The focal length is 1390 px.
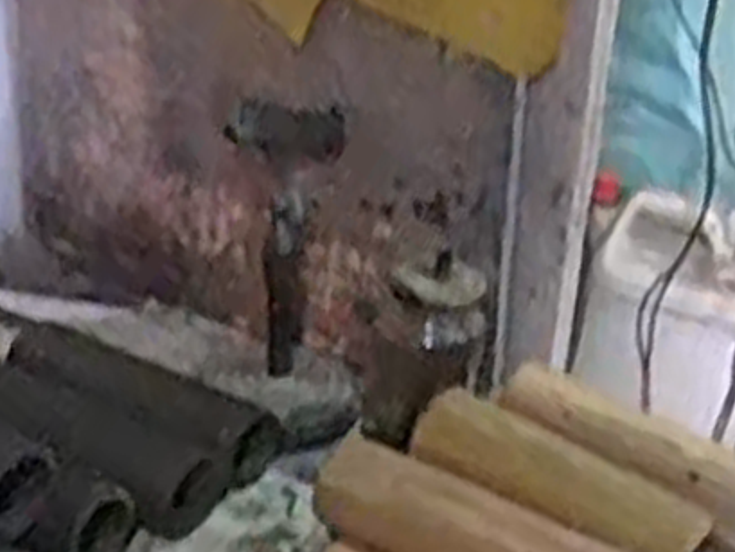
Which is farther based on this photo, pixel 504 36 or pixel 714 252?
pixel 714 252

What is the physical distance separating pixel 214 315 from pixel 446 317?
266mm

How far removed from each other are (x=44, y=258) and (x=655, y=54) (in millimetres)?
615

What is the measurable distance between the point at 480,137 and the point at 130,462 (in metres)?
0.28

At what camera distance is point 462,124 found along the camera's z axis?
858 millimetres

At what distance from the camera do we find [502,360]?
902 millimetres

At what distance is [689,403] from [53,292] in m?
0.52

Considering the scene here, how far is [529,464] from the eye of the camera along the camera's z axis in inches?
29.49

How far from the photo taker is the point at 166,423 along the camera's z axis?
811 mm

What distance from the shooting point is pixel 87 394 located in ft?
2.66

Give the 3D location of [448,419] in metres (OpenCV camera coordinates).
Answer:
(0.045, 0.080, 0.773)

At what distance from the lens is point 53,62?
106.3 centimetres

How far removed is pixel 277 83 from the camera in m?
0.91

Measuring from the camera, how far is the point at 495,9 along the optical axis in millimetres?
815

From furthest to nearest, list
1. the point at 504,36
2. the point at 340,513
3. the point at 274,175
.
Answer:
the point at 274,175
the point at 504,36
the point at 340,513

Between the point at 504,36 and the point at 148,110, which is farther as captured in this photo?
the point at 148,110

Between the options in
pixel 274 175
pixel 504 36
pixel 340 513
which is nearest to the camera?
pixel 340 513

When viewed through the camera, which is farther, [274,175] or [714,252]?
[714,252]

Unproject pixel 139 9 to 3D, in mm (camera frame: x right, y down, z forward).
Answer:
(-157, -185, 985)

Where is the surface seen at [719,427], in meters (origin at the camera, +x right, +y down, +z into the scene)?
(0.300, 0.129, 1.168)

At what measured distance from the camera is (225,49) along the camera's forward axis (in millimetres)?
938

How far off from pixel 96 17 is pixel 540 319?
39.1 centimetres

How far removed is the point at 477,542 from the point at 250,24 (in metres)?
0.39
